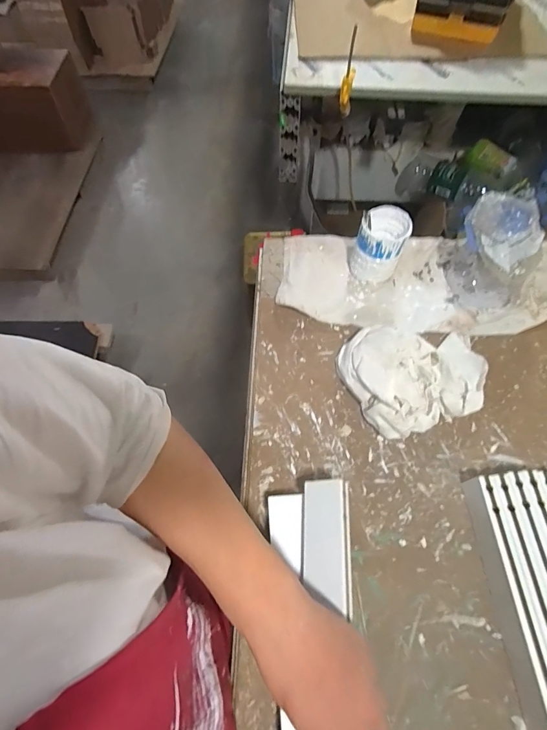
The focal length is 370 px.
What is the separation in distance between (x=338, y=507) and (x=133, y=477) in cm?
18.8

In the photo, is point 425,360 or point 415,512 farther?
point 425,360

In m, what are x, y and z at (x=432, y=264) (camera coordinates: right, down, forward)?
(0.242, -0.153, 0.566)

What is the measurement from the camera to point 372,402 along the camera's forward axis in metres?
0.431

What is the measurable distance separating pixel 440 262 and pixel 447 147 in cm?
100.0

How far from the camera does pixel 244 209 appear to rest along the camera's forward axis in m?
2.020

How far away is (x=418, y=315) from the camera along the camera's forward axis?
0.519m

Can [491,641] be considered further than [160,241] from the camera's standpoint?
No

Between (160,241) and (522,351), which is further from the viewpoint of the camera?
(160,241)

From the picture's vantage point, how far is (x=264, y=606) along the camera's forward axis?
0.252 meters

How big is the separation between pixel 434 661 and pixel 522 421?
0.917 ft

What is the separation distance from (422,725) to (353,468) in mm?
223

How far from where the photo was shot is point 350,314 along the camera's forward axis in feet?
1.691

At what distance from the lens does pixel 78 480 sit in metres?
0.230

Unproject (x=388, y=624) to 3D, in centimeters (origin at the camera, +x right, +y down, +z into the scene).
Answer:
(11.1, 24.9, 35.8)

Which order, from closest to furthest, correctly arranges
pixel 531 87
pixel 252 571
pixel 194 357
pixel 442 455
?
pixel 252 571 → pixel 442 455 → pixel 531 87 → pixel 194 357

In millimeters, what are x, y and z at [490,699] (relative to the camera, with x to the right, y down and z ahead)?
(195, 301, 334)

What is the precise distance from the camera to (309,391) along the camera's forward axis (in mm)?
467

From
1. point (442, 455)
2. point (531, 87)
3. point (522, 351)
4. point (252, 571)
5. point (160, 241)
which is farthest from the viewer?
point (160, 241)

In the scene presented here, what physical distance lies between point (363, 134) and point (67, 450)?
1428mm

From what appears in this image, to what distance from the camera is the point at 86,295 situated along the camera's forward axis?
174.8 centimetres

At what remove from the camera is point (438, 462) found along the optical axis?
1.411ft

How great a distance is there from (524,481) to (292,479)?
0.783 feet
